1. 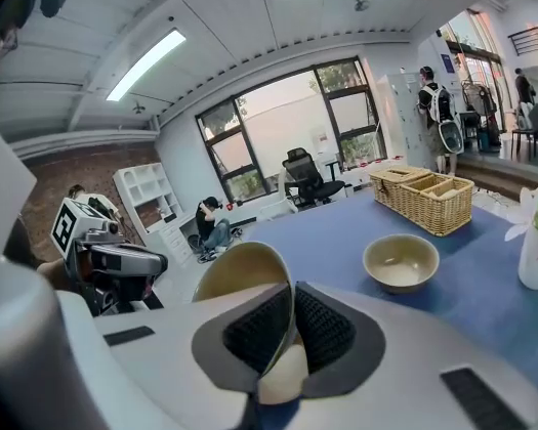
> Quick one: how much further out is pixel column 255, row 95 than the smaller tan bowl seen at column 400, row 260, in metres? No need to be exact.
2.5 m
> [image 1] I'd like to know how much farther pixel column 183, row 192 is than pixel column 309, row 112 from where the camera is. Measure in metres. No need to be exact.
0.9 m
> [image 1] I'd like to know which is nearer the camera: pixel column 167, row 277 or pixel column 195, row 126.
pixel column 167, row 277
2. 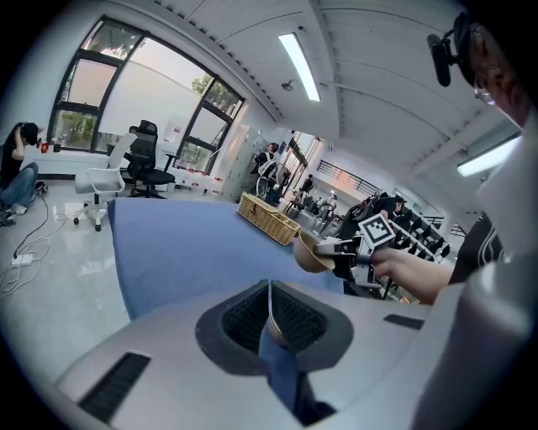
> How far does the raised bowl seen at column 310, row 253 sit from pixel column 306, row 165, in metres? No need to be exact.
5.0 m
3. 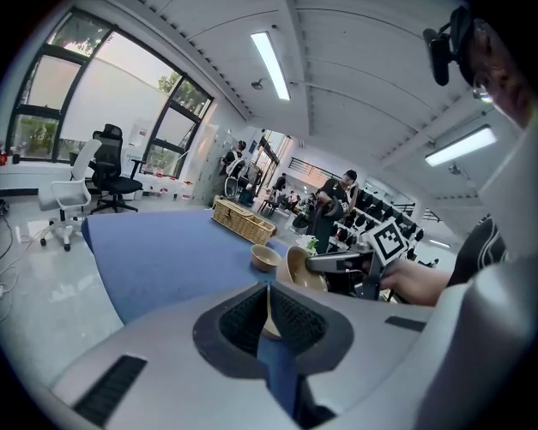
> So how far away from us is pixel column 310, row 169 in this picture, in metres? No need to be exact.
4.3 m
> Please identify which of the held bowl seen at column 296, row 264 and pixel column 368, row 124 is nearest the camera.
the held bowl seen at column 296, row 264
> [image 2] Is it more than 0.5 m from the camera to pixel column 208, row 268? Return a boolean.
false
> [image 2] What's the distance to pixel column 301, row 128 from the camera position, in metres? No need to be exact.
3.1 m
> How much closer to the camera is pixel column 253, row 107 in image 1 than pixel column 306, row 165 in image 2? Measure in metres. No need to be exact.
1.8 m
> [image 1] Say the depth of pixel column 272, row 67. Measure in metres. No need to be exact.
2.2 m
